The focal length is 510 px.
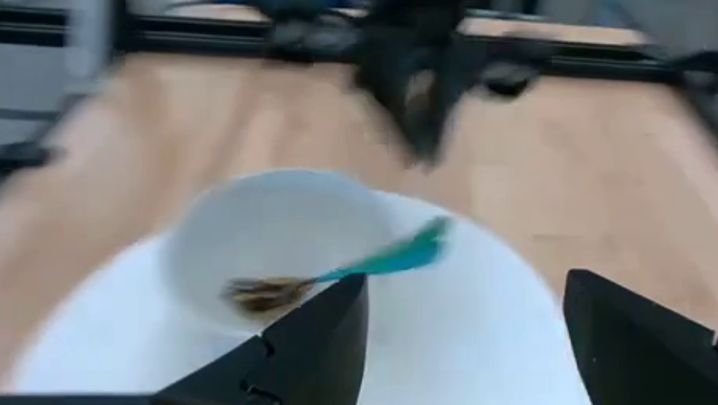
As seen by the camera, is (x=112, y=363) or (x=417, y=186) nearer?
(x=112, y=363)

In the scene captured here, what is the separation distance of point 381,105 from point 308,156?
0.212 meters

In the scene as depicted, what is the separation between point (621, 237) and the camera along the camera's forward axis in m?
0.421

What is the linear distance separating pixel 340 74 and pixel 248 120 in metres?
0.144

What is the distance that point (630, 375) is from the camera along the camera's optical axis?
2.92 inches

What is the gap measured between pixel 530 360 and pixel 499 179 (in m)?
0.200

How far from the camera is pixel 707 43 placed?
2.685 m

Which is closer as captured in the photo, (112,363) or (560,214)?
(112,363)

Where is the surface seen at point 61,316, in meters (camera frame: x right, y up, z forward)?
(-0.198, -0.076, 0.362)

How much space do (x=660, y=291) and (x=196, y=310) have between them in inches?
13.46

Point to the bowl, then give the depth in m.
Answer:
(251, 226), 0.375 m

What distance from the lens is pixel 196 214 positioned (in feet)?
1.135

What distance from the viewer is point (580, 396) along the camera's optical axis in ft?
1.021

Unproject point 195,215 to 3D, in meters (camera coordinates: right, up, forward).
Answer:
(-0.106, -0.009, 0.345)

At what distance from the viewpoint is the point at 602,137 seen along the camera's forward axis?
0.539m

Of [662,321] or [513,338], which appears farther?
[513,338]

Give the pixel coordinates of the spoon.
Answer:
(339, 275)

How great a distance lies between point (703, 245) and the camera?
1.357 ft

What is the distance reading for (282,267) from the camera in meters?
0.386
